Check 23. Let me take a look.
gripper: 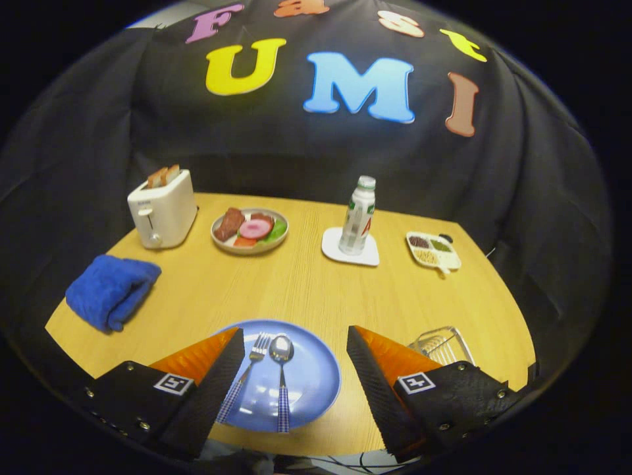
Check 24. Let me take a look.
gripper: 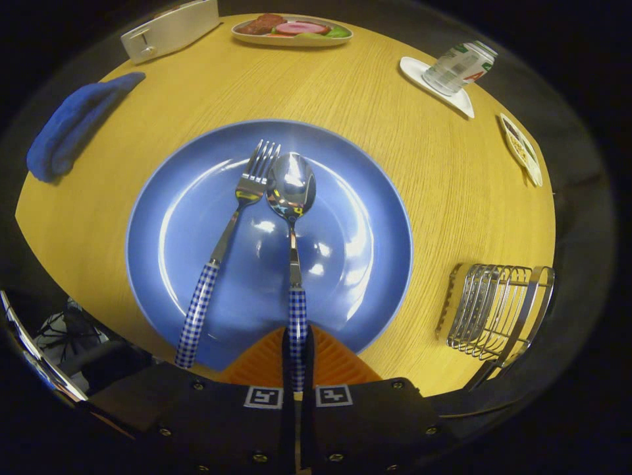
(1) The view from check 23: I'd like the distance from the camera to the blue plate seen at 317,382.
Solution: I'd say 8.7 inches.
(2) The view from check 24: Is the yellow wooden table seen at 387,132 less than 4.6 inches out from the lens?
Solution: No.
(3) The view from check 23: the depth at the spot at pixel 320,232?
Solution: I'd say 22.8 inches.
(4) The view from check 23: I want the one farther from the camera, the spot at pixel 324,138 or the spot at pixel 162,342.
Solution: the spot at pixel 324,138
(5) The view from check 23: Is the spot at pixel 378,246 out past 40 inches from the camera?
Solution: No.
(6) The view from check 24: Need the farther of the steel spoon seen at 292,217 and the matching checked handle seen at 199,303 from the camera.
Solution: The steel spoon, I'd say.
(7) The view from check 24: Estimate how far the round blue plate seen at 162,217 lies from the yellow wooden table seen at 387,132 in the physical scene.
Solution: That's roughly 8.5 inches.
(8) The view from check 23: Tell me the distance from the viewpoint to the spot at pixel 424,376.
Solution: The camera is 2.5 inches from the spot at pixel 424,376.
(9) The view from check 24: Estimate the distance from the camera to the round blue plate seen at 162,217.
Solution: Depth: 5.0 inches.
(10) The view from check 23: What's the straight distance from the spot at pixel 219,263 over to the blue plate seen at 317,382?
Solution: Looks like 13.5 inches.
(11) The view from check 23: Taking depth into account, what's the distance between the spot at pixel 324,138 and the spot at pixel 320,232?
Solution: The distance is about 13.6 inches.
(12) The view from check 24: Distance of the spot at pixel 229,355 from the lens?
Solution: 5.0 inches, roughly.
